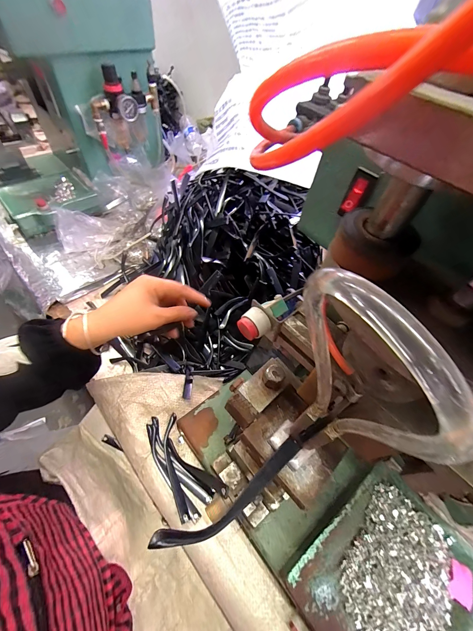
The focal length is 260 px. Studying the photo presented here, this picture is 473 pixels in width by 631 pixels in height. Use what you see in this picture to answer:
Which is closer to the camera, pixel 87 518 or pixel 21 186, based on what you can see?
pixel 87 518

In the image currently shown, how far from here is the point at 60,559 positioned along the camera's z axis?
246mm

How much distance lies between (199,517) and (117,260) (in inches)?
21.87

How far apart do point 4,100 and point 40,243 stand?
0.827 meters

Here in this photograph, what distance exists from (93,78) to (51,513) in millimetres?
818

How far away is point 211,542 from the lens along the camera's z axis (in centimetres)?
34.2

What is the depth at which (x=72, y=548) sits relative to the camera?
0.273 metres

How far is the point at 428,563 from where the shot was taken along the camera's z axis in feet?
0.975

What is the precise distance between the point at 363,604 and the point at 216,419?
0.836 feet

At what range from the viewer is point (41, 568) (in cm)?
21.1

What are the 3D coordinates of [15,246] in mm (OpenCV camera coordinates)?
(-539, -165, 617)

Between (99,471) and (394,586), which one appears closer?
(394,586)

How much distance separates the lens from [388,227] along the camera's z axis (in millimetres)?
118

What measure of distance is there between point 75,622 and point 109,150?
0.825 m

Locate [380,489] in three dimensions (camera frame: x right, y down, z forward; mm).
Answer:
(187, 228, 342)

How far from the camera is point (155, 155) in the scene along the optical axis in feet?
2.462

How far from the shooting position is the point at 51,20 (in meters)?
0.548

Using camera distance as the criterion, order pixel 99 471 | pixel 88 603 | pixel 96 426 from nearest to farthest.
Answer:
pixel 88 603 < pixel 99 471 < pixel 96 426

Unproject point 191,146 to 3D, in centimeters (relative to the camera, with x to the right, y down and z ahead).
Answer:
(-18.1, -66.1, 103.2)

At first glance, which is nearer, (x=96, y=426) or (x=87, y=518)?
(x=87, y=518)

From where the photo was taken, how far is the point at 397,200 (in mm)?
110

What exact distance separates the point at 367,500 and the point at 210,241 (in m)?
0.463

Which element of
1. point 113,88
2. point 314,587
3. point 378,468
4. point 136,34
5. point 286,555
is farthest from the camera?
point 136,34
